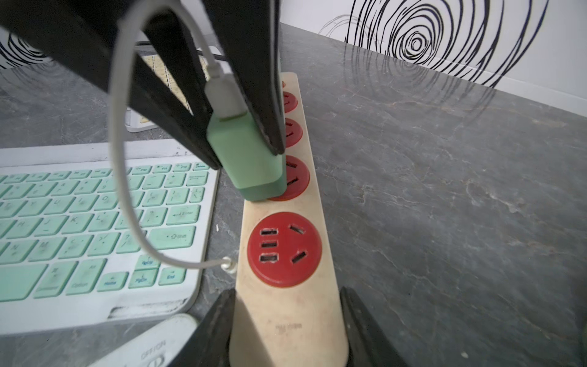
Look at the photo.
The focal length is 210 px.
Pick the nearer of the point at x=431, y=38 and the point at x=142, y=226.
[A] the point at x=431, y=38
[B] the point at x=142, y=226
B
How much distance separates the camera from the point at x=435, y=175?
[A] 35.9 cm
[B] 17.9 cm
B
Depth-wise, which is further back, the point at x=168, y=187 or the point at x=247, y=209?
[A] the point at x=168, y=187
[B] the point at x=247, y=209
A
Which is nearer in depth, the point at x=277, y=289 or the point at x=330, y=68?
[A] the point at x=277, y=289
[B] the point at x=330, y=68
A
If you measured straight from the point at x=142, y=226 to the point at x=330, y=68 with a ruler, what would you get?
[A] 19.5 cm
[B] 34.3 cm
B
Estimate, in the real 3D scene, the distance from the point at x=435, y=175 to the point at x=431, y=38.
[A] 32.9 cm
[B] 16.8 cm
A
